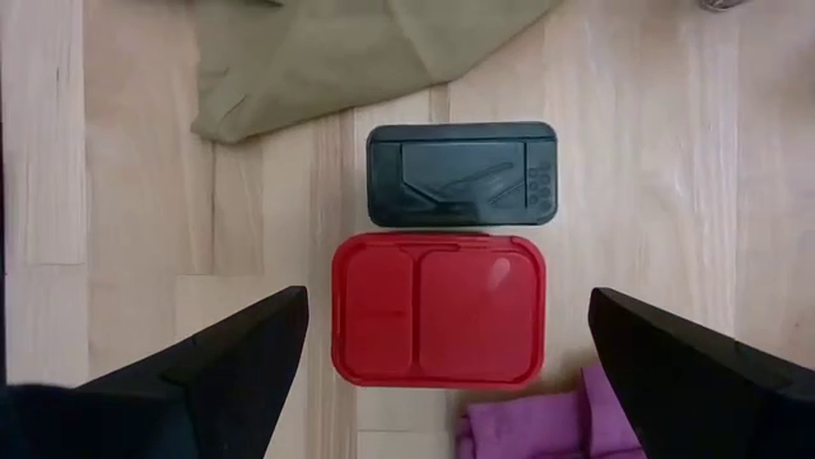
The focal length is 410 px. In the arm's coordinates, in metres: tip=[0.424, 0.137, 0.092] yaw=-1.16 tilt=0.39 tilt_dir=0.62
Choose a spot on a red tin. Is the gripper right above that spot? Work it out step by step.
Red tin: at (438, 307)
Spot straight below the gripper: (449, 294)
Error right in the picture ≈ -0.003 m
Error up in the picture ≈ -0.004 m
Picture right, in the arm's axes = (cos(yaw), sin(yaw)) = (cos(-1.16), sin(-1.16)) = (0.399, -0.917)
Picture up, in the arm's axes = (-sin(yaw), cos(yaw)) = (0.917, 0.399)
Move = error right × picture right + error up × picture up = -0.003 × (0.399, -0.917) + (-0.004) × (0.917, 0.399) = (-0.005, 0.001) m
Target = tip + move = (0.424, 0.137) + (-0.005, 0.001) = (0.419, 0.138) m
Length of the move = √((-0.005)² + 0.001²) = 0.005 m
Lined up (within 0.02 m)? 0.005 < 0.02, so yes
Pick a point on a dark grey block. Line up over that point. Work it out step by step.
Dark grey block: at (461, 172)
Spot straight below the gripper: (449, 294)
Error right in the picture ≈ 0.004 m
Error up in the picture ≈ 0.036 m
Picture right, in the arm's axes = (cos(yaw), sin(yaw)) = (cos(-1.16), sin(-1.16)) = (0.399, -0.917)
Picture up, in the arm's axes = (-sin(yaw), cos(yaw)) = (0.917, 0.399)
Move = error right × picture right + error up × picture up = 0.004 × (0.399, -0.917) + 0.036 × (0.917, 0.399) = (0.035, 0.011) m
Target = tip + move = (0.424, 0.137) + (0.035, 0.011) = (0.459, 0.148) m
Length of the move = √(0.035² + 0.011²) = 0.037 m
Lined up before the move (within 0.02 m)? 0.037 ≥ 0.02, so no
